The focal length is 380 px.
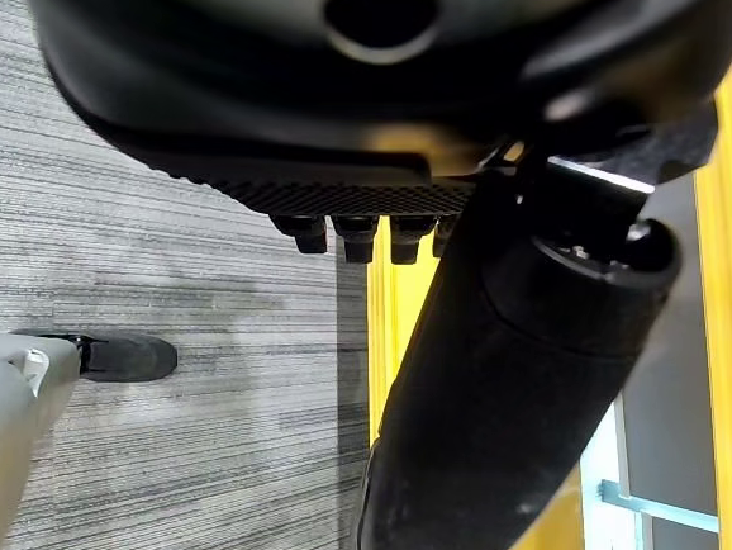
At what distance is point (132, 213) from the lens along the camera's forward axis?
556 millimetres

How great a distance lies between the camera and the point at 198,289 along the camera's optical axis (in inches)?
22.67

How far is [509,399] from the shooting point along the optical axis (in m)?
0.06

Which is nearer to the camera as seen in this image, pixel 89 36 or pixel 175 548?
pixel 89 36

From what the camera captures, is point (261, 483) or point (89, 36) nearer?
point (89, 36)

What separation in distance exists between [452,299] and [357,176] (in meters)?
0.03

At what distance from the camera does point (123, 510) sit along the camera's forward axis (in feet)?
1.64

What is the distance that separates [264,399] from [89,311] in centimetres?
25.8

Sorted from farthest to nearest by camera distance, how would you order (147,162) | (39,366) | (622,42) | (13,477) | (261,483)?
1. (261,483)
2. (39,366)
3. (13,477)
4. (147,162)
5. (622,42)

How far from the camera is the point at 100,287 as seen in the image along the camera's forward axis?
1.729ft

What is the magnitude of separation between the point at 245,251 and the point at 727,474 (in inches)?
23.23

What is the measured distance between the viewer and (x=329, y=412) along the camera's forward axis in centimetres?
64.0

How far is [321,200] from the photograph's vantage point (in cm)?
7.6

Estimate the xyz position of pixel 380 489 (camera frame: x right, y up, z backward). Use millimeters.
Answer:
(3, -46, -81)

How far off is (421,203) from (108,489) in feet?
2.00

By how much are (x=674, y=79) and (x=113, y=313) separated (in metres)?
0.61

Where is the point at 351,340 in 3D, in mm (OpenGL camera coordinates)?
(-25, -116, -676)

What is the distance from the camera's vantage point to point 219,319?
58.2 centimetres

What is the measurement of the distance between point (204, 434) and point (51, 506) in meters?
0.18

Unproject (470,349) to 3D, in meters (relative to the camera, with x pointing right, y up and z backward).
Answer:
(0.017, -0.012, -0.063)

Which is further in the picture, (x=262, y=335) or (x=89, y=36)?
(x=262, y=335)

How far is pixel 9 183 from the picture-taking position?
50.0 cm

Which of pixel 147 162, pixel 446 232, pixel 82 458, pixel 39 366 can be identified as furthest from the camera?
pixel 82 458
